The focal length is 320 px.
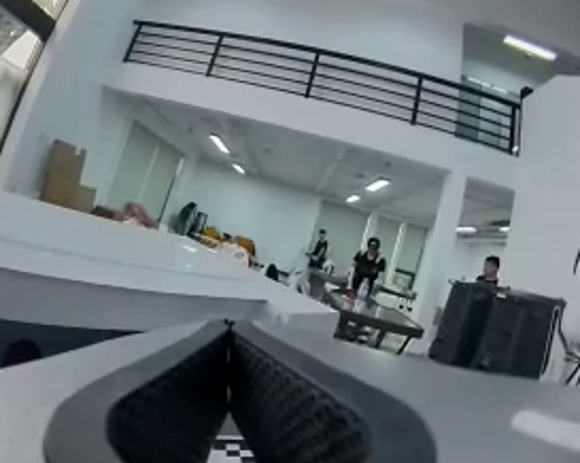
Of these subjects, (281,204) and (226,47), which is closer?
(226,47)

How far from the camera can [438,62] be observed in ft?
13.248

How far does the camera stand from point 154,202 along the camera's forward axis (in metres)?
5.655

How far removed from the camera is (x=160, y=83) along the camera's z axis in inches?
158.41

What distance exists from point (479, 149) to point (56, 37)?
5.806 meters

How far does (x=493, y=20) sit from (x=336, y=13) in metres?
2.370

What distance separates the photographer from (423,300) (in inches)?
162.65

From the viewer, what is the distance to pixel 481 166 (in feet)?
13.399

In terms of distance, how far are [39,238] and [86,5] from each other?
468.8 centimetres

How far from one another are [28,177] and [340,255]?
5159mm

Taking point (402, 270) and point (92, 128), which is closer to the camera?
point (92, 128)

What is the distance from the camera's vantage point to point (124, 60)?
4.056 metres

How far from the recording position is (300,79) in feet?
13.340

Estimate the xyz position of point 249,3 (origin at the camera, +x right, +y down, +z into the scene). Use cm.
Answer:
(-51.0, -339.5, 400.3)

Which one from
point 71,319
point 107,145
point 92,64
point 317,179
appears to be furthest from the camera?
point 317,179

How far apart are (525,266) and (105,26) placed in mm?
6283

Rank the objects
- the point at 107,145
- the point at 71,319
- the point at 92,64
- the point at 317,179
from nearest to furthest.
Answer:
the point at 71,319 → the point at 92,64 → the point at 107,145 → the point at 317,179

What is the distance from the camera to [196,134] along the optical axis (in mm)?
5310

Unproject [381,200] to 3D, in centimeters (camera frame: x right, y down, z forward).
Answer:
(164.9, -52.5, 578.4)

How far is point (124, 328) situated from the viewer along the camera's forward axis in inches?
8.13

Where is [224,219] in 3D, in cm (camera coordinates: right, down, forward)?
(-122.4, -20.2, 593.4)

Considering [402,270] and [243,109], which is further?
[402,270]

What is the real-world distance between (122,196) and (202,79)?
2.586m
